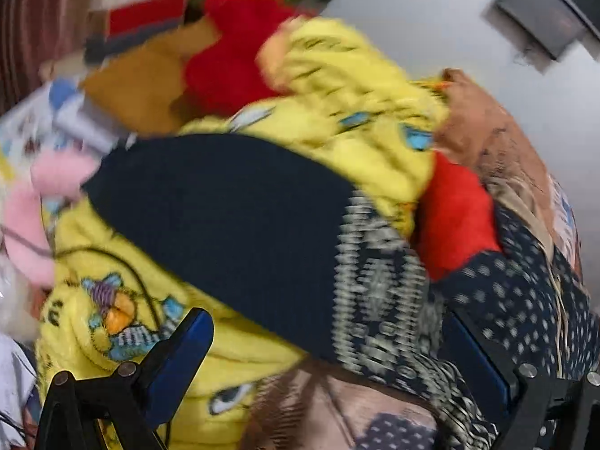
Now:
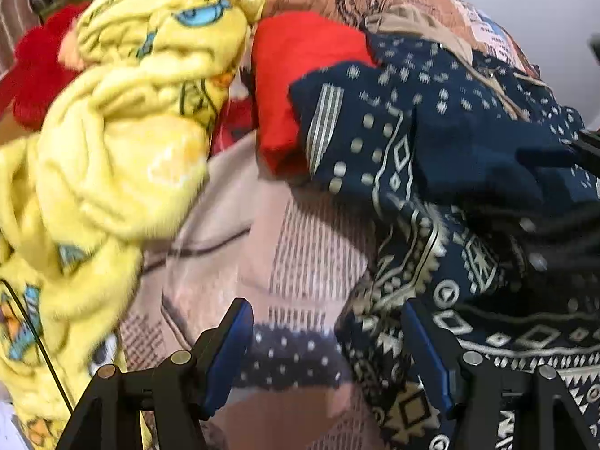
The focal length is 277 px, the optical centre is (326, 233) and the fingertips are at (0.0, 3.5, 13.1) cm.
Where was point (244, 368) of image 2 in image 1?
[367, 440]
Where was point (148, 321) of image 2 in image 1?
[289, 384]
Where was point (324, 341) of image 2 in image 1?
[423, 435]
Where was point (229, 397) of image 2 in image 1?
out of view
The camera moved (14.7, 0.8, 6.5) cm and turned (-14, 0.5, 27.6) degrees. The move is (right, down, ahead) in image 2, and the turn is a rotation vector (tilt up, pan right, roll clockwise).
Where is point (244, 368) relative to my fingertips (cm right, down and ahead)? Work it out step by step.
Match in image 1: (367, 440)
Lens distortion: too large to triangulate
Depth by eye ~ 14.6 cm
Right of the camera ~ -4.9 cm
Down from the camera ~ 8.1 cm
Offset = (right, down, depth) - fingertips = (-4.9, 8.1, 14.6) - (0.0, 3.5, 13.1) = (-4.9, 4.6, 1.5) cm
Is that point where the fingertips would close? no
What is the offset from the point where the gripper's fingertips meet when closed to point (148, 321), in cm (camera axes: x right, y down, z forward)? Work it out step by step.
Match in image 1: (289, 384)
Lens distortion: too large to triangulate
Depth by eye ~ 15.4 cm
Right of the camera ~ -12.3 cm
Down from the camera ~ 6.0 cm
Offset = (right, down, depth) - fingertips = (-12.3, 6.0, 15.4) - (0.0, 3.5, 13.1) = (-12.3, 2.5, 2.3) cm
Is that point where the fingertips would close? no
